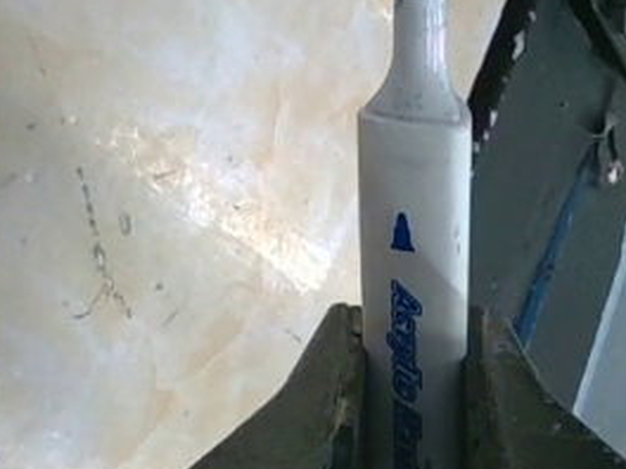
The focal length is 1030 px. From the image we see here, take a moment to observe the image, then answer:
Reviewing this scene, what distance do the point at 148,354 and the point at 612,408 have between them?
25.0 cm

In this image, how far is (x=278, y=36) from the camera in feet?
0.719

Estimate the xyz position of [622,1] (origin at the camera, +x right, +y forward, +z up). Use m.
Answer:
(0.103, 0.328, 0.077)

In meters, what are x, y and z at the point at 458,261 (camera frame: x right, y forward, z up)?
(0.017, 0.116, -0.003)

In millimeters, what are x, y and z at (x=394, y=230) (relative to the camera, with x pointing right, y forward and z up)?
(9, 114, 0)

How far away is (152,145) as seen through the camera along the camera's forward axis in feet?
0.649

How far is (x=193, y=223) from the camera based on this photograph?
21.0cm

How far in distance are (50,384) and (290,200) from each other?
0.069 metres

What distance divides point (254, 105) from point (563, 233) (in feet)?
0.502

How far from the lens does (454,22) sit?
273 mm

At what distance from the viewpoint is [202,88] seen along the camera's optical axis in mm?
205

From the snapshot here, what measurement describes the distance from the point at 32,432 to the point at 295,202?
77 millimetres

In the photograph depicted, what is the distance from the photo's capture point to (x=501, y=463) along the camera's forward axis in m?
0.089

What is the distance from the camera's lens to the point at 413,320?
11.9cm

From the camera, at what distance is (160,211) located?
0.202 meters

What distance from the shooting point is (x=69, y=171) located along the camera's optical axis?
0.603 feet

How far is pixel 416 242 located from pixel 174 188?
0.323 ft
